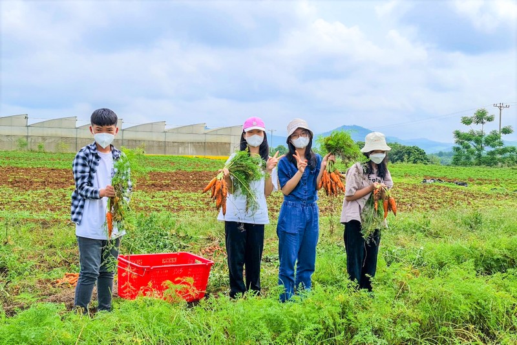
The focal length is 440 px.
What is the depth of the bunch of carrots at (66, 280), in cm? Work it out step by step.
Endpoints: (55, 280), (77, 281)
Actual size ~ 26.0 cm
Apparent size = sqrt((77 - 55)**2 + (281 - 280)**2) = 22 px
Depth = focal length * actual size / apparent size = 440 * 26.0 / 22 = 520.0 cm
